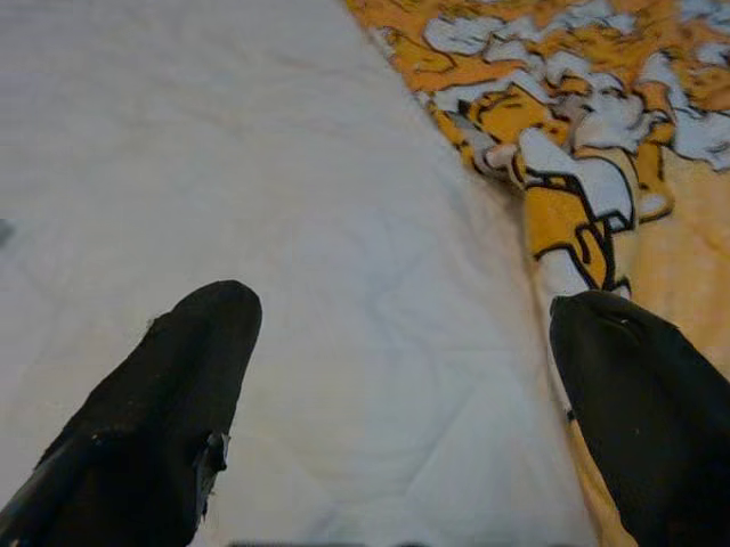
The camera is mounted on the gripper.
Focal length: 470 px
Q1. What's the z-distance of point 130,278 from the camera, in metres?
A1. The depth is 0.350 metres.

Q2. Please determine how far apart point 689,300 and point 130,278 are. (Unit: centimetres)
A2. Straight line: 38.9 centimetres.

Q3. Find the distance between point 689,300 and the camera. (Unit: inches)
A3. I'd estimate 11.9 inches.

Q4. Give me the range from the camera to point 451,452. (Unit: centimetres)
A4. It's 26.3 centimetres away.

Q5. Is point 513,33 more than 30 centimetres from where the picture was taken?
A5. Yes.

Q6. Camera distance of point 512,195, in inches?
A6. Maybe 16.9 inches.

